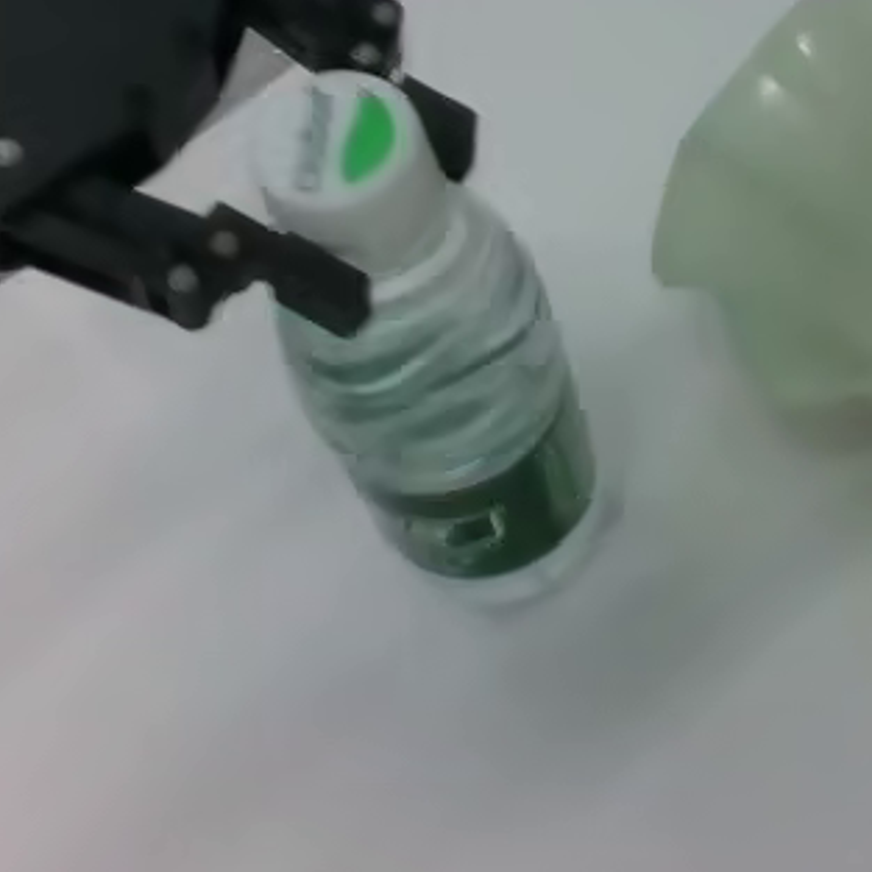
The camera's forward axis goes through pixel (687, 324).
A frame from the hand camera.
Input: Hey, could you tell me where the bottle sits relative to the gripper camera? Give me x, y, z in millimeters, with the axes defined as x forward, y right, z down.
Output: [387, -54, 20]
